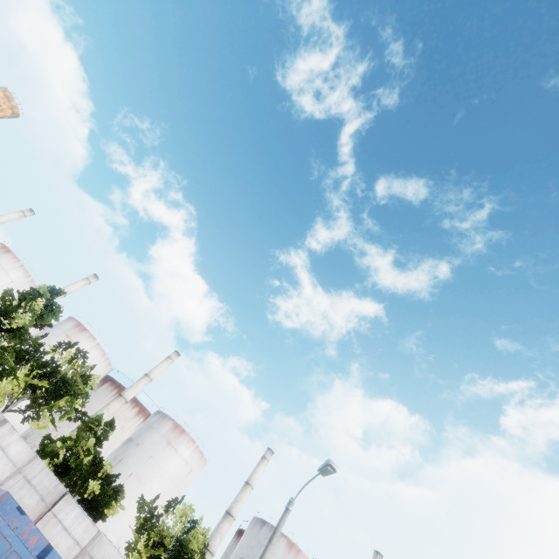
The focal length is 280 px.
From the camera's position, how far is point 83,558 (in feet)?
49.3

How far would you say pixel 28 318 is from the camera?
902 inches

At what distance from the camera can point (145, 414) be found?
77.6 meters

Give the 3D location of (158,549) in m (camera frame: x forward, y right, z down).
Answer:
(16.77, -7.26, 16.22)

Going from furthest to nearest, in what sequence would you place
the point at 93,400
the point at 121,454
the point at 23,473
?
the point at 93,400 > the point at 121,454 > the point at 23,473

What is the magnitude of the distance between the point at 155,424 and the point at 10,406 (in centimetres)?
2951

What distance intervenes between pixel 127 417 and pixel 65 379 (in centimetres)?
6501

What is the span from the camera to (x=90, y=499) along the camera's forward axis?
18.8 meters

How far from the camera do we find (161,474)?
137 ft

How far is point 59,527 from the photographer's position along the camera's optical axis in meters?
15.2

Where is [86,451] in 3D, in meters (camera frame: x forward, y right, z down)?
(24.06, -16.66, 14.78)

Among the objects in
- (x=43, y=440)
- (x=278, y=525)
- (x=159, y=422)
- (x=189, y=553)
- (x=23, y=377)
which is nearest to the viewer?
(x=278, y=525)

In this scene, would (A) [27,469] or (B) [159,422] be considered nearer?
(A) [27,469]

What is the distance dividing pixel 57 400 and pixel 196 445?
28.7 m

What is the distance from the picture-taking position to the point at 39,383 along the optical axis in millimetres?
19203

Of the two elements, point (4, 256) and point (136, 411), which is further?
point (136, 411)

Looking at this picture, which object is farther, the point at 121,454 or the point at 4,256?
the point at 4,256

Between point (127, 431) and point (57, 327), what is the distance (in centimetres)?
4014

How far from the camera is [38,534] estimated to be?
1320cm

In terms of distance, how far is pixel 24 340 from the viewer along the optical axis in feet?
74.2

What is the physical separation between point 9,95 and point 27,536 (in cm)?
10762

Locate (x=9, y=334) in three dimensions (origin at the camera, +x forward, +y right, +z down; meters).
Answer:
(23.17, -22.41, 4.53)

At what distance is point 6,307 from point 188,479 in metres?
38.1
